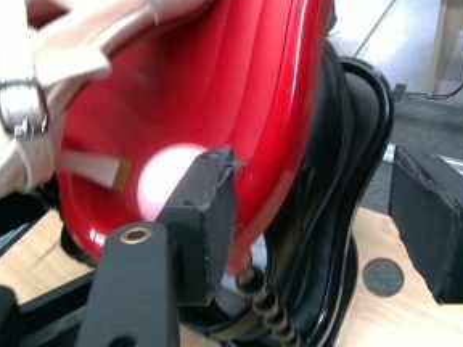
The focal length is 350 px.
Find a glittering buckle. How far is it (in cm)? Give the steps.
Position in the image: (20, 95)
Endpoints: (16, 80), (27, 137)
Span in pixels = √((27 - 16)² + (137 - 80)²) = 58 px
Physical span ≈ 1.8 cm
Depth = focal length · physical span / span in pixels = 350 · 1.8 / 58 = 10.9 cm
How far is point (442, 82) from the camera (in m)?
1.62
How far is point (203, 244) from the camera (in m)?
0.07
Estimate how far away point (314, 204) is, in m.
0.29
